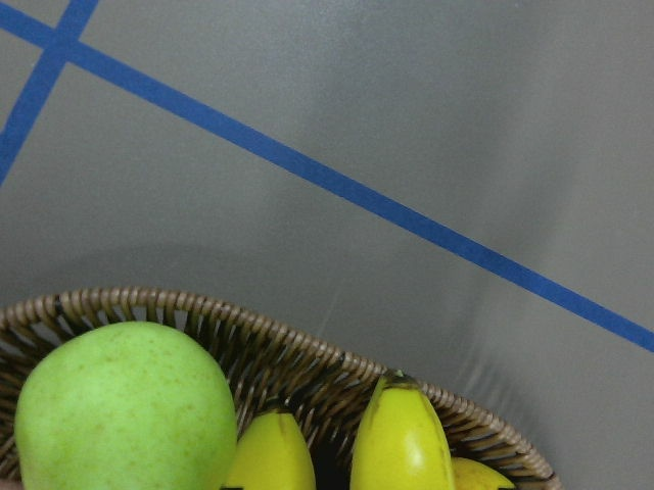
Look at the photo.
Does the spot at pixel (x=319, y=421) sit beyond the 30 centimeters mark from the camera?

Nope

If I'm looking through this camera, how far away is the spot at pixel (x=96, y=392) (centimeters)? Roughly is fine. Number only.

13

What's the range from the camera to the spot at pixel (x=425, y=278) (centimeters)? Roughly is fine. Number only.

23

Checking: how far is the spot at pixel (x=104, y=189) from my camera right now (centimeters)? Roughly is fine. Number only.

20

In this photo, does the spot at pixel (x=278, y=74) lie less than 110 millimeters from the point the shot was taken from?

Nope

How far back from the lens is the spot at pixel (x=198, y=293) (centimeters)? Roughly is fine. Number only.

21

